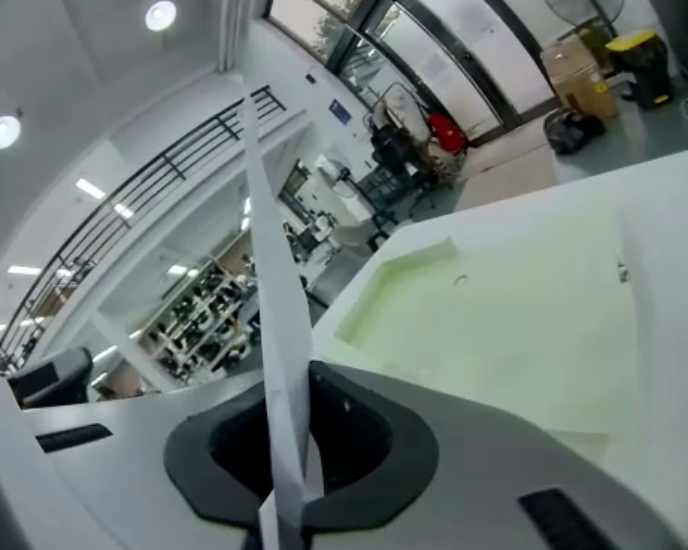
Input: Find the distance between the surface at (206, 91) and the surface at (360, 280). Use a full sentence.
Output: The distance from the surface at (206, 91) to the surface at (360, 280) is 17.2 feet.
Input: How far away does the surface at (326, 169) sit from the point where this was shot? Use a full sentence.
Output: Along the camera's viewing axis, the surface at (326, 169) is 14.1 feet out.
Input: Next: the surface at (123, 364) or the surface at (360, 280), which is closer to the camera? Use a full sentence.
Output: Of the surface at (123, 364) and the surface at (360, 280), the shallower in depth is the surface at (360, 280).
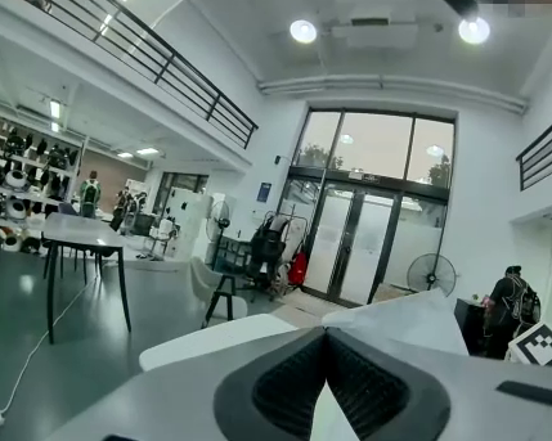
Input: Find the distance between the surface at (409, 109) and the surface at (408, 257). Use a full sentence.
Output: The distance from the surface at (409, 109) to the surface at (408, 257) is 10.5 feet.
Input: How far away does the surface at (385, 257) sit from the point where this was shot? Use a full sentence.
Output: Along the camera's viewing axis, the surface at (385, 257) is 10.2 feet out.
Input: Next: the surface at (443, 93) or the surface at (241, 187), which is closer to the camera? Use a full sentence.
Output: Of the surface at (443, 93) and the surface at (241, 187), the shallower in depth is the surface at (443, 93).
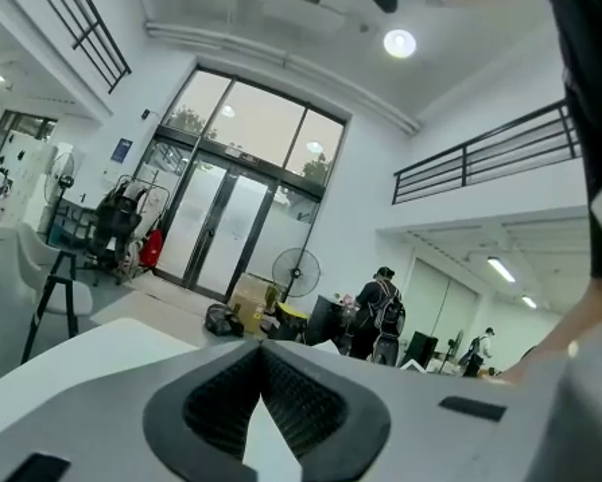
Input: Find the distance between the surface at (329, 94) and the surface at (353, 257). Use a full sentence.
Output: The distance from the surface at (329, 94) to the surface at (353, 257) is 10.8 feet.
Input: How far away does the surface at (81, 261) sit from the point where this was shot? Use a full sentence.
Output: Along the camera's viewing axis, the surface at (81, 261) is 5.7 feet out.
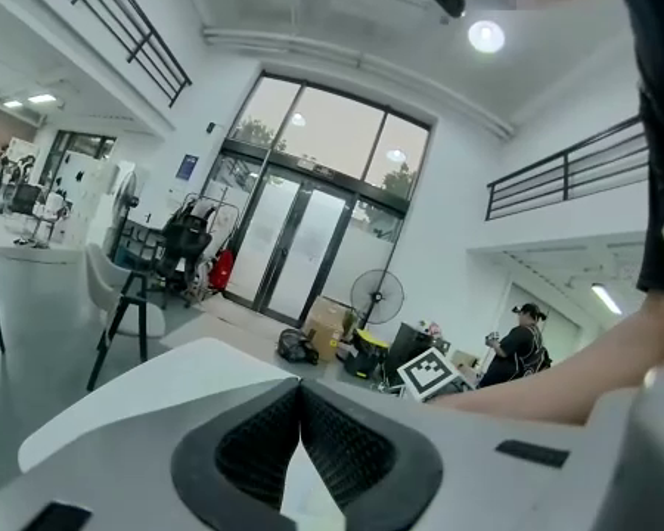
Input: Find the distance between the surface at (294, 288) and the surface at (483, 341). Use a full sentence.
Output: The distance from the surface at (294, 288) to the surface at (483, 341) is 11.5 feet.
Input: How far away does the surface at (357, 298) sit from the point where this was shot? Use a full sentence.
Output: Along the camera's viewing axis, the surface at (357, 298) is 10.7 feet out.
